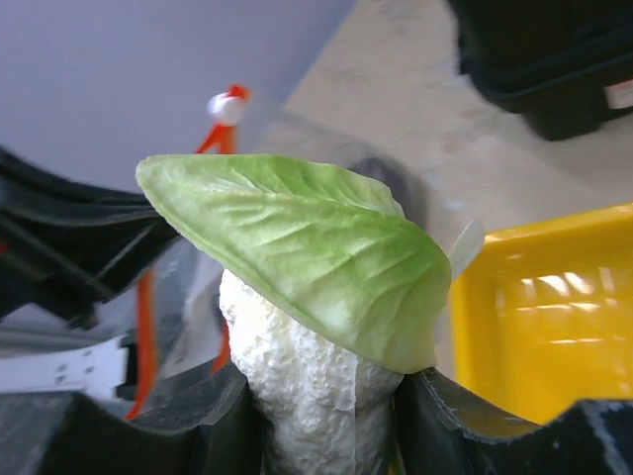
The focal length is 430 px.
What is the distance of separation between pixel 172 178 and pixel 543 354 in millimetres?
322

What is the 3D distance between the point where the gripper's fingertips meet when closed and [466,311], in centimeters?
19.7

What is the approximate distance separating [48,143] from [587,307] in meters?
0.616

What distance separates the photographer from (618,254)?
302mm

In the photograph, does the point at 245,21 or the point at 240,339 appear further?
the point at 245,21

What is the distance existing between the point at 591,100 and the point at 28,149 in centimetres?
60.8

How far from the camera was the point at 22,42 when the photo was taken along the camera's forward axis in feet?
1.570

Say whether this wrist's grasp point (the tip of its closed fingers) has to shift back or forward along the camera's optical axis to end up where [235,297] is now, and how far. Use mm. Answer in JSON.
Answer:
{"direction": "back", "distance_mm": 43}

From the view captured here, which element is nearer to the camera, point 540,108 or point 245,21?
point 540,108

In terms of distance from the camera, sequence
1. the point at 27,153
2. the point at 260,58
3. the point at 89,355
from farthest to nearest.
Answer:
the point at 260,58
the point at 27,153
the point at 89,355

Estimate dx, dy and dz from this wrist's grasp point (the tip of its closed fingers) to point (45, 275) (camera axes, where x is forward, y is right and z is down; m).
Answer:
(0.097, -0.155, -0.017)

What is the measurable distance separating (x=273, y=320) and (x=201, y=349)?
1.394 feet

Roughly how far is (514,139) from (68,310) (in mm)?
377

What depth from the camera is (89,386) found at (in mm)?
421

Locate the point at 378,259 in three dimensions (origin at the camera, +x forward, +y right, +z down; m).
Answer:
(0.090, 0.013, 0.005)

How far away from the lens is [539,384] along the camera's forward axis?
0.315 metres

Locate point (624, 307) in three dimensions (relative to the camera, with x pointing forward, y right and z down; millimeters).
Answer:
(293, 220, 50)

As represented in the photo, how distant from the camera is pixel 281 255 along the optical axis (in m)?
0.088

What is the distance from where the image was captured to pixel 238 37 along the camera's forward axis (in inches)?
22.83

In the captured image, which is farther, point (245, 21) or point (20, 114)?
point (245, 21)

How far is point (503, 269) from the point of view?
34.6cm

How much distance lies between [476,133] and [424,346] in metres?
0.365

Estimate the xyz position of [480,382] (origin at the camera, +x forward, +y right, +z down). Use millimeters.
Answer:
(304, 119, 105)

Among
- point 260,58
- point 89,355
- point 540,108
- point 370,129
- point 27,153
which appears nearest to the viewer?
point 540,108

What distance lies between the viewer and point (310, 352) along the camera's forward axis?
0.299 ft

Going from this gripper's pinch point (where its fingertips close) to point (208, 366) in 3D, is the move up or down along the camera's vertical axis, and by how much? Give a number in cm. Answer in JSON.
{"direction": "down", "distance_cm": 10.0}

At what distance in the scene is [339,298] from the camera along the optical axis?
0.287 feet
